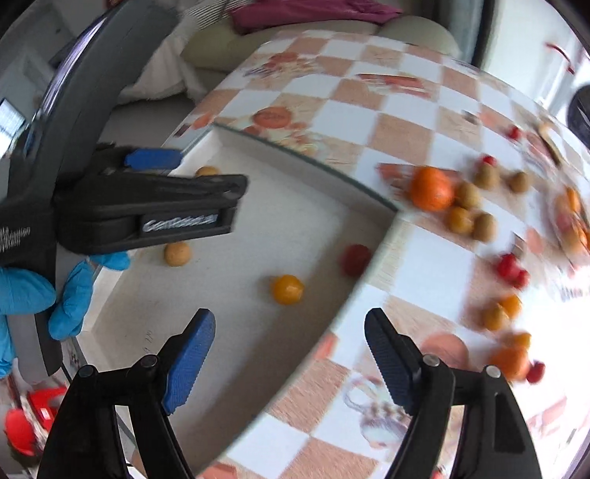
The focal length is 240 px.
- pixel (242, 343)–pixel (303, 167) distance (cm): 15.8
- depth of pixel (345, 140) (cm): 22.7
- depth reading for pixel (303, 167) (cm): 21.2
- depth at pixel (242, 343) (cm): 16.7
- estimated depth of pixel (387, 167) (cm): 20.8
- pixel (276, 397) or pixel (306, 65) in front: pixel (276, 397)
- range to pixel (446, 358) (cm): 14.0
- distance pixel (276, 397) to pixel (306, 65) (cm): 41.7
